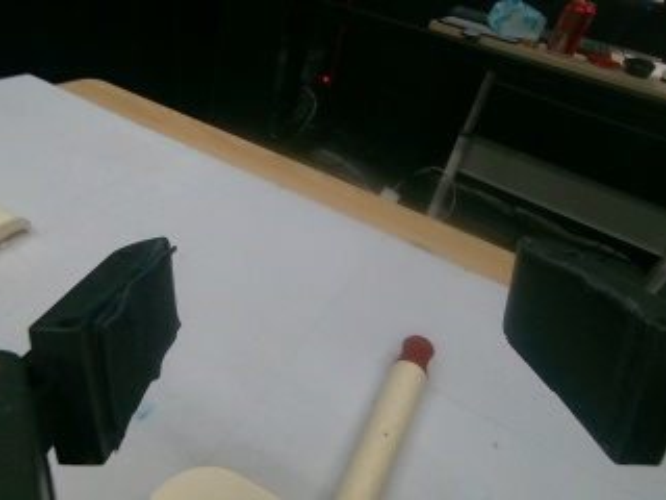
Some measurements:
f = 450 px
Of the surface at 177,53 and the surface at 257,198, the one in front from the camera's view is the surface at 257,198.
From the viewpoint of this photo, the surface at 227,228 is 39.3 cm away.
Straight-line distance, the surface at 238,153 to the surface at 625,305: 50.6 cm.
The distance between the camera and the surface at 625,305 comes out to 7.1 cm.
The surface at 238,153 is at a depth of 53.6 cm.
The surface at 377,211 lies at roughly 50.2 cm from the camera.
